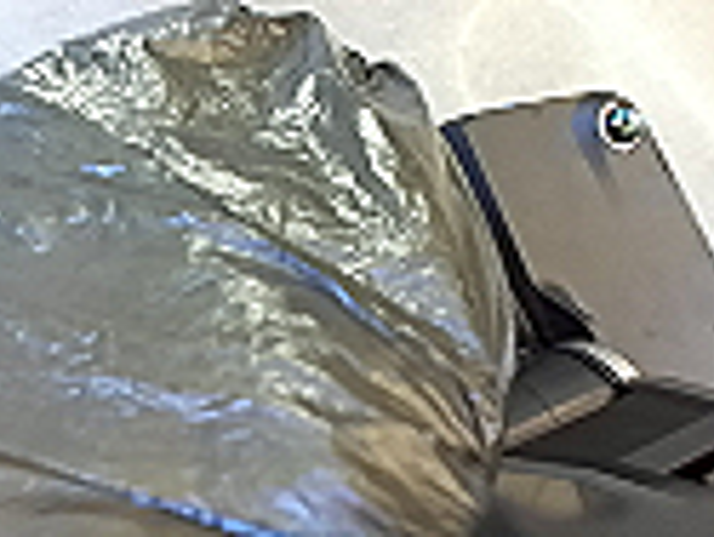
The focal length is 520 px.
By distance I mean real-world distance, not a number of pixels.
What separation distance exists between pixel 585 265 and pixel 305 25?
16.01 inches

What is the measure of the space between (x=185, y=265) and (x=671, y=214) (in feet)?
1.954

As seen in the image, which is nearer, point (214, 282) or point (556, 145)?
point (214, 282)

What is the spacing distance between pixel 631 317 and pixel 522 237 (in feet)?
0.471

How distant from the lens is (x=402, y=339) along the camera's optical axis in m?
0.149

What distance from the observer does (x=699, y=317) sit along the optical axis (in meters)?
0.574

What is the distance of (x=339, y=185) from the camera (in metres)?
0.167

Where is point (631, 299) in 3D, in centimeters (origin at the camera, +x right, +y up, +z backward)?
(27.4, -3.2, -53.4)

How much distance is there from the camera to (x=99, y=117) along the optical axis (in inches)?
6.80

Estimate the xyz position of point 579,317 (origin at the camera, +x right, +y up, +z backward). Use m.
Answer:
(0.191, -0.042, -0.457)

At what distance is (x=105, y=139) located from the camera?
0.170 meters

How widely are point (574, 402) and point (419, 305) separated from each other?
240 millimetres

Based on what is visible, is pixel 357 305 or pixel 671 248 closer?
pixel 357 305

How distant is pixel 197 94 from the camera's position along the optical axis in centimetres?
17.8

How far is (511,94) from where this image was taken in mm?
977

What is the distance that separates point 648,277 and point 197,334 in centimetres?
53.6

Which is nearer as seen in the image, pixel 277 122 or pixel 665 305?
pixel 277 122

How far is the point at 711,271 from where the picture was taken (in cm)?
59.9

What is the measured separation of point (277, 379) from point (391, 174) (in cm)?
7.6

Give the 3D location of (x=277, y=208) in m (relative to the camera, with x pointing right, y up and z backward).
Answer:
(-0.025, 0.019, -0.160)

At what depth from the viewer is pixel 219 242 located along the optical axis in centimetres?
15.6
